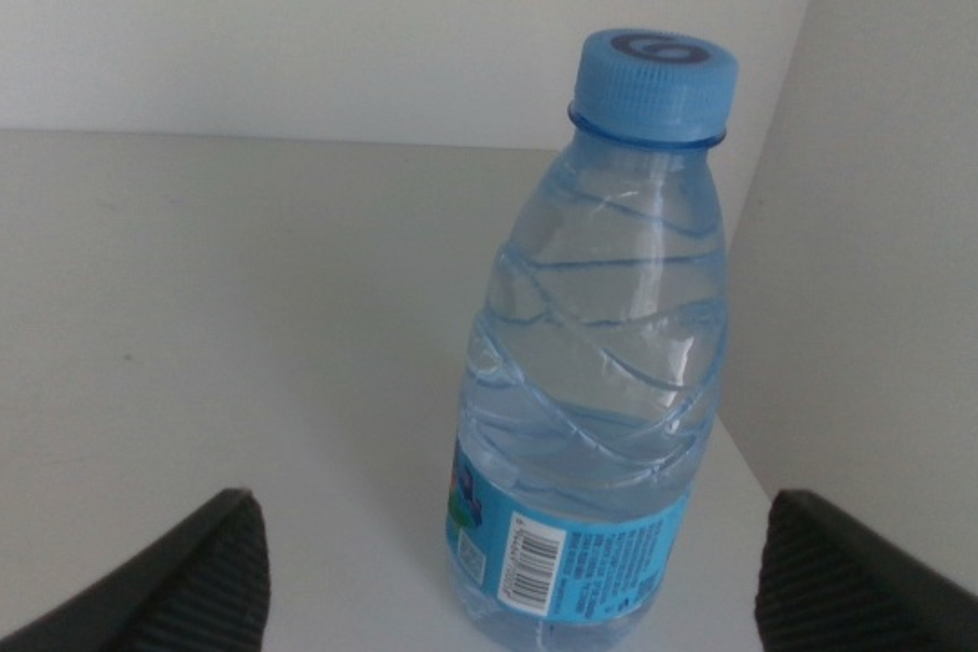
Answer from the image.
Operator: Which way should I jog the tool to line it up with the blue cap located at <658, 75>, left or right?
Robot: Easy: right.
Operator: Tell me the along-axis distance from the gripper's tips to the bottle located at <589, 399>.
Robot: 64 mm forward.
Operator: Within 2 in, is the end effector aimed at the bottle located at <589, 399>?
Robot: Yes
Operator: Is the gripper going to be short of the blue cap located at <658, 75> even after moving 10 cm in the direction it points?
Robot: No
